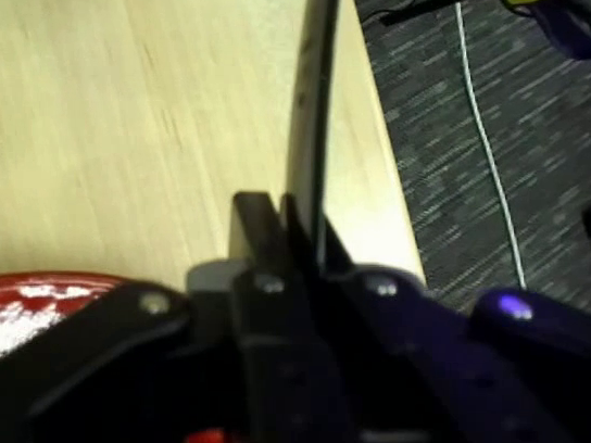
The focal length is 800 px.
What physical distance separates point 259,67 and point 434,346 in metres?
0.202

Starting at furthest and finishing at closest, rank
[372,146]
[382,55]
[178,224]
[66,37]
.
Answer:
[382,55], [372,146], [178,224], [66,37]

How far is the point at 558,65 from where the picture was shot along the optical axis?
6.695ft

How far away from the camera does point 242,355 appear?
0.103 m

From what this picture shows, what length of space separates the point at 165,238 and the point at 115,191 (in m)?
0.024

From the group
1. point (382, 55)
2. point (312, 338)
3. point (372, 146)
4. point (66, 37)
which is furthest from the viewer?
point (382, 55)

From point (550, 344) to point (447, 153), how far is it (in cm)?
172.7

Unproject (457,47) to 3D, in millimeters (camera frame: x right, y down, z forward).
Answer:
(352, -389, 1846)

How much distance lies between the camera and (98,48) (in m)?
0.260

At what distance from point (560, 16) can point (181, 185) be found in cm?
51.5

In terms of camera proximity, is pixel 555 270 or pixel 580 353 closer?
pixel 580 353

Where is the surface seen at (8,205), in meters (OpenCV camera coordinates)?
(-0.090, -0.004, 0.242)

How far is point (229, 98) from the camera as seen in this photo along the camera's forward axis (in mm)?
289

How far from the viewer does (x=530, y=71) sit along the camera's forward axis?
1.984m

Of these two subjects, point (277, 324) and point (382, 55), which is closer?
point (277, 324)

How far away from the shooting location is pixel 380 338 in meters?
0.119

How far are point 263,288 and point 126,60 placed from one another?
0.162 metres

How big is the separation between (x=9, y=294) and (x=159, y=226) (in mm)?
70

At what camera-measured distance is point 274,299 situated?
125 mm

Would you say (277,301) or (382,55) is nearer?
(277,301)

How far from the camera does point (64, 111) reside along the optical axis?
0.253 metres

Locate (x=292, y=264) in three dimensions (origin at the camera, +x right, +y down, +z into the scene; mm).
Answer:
(-1, 7, 142)

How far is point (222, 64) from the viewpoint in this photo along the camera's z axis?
0.943 ft
